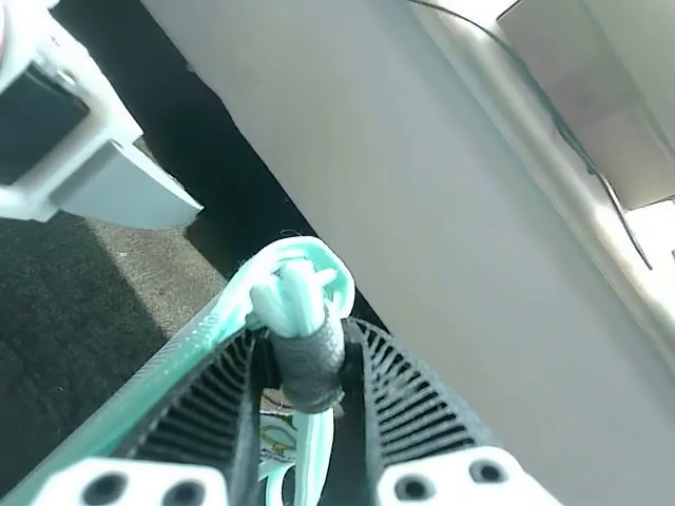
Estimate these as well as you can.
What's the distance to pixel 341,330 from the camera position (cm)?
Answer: 12.0 centimeters
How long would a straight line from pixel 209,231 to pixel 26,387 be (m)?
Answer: 0.203 meters
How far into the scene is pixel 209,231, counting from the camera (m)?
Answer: 0.472 meters
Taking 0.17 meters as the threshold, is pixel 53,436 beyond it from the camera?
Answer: Yes
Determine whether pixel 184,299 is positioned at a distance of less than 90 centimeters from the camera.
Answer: Yes
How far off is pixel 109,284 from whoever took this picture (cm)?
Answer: 39.0 centimeters
